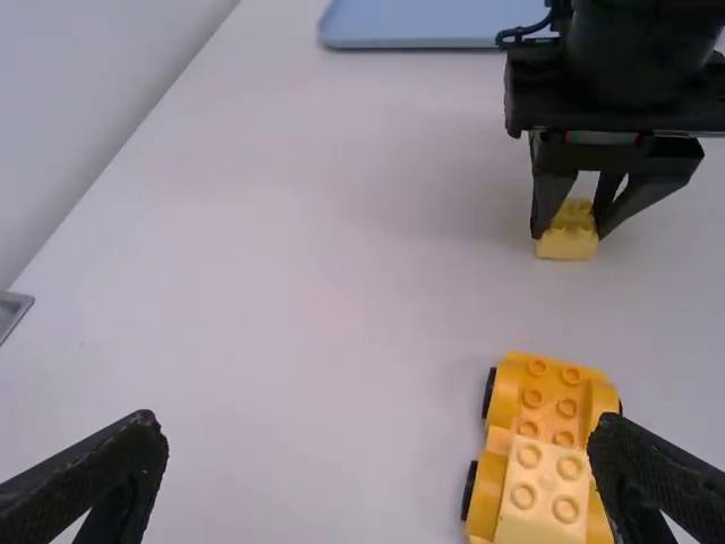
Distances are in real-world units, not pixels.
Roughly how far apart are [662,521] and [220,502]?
0.21 m

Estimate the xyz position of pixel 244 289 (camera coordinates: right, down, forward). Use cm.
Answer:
(-8.7, 0.9, 30.0)

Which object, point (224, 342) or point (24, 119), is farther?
point (24, 119)

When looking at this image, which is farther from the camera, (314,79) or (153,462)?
(314,79)

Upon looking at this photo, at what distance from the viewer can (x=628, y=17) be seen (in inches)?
6.42

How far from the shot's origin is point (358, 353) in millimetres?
262

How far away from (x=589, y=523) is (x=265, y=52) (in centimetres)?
49.5

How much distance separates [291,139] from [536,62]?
22.4 cm

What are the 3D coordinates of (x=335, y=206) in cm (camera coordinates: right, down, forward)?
(-2.7, -5.2, 33.1)

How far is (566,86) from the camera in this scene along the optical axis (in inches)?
7.90

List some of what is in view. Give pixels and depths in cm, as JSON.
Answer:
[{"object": "small yellow block", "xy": [566, 243], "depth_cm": 26.5}, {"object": "pale block", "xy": [544, 499], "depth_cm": 17.3}]

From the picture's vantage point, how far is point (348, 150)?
1.200 feet

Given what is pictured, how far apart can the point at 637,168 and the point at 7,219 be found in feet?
1.42

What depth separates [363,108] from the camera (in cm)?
39.5

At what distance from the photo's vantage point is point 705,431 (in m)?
0.21

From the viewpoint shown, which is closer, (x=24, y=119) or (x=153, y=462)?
(x=153, y=462)

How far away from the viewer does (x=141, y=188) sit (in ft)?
1.23

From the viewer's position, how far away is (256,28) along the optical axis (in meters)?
0.51
